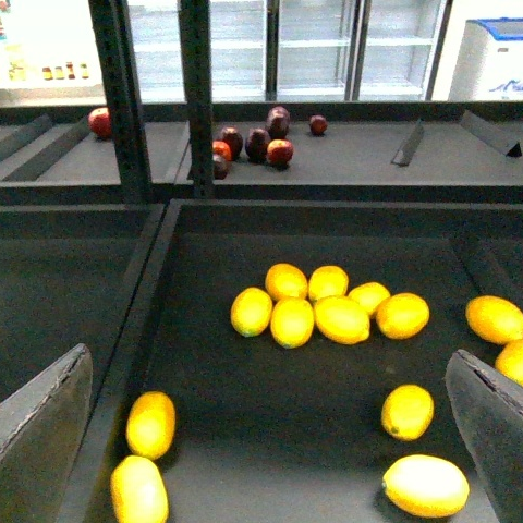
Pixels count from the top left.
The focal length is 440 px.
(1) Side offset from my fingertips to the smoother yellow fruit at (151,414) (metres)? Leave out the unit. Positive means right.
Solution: -0.105
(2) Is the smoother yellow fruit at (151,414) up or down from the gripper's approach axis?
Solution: down
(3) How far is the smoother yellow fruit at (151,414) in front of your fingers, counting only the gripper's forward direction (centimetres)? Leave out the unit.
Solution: 27.7
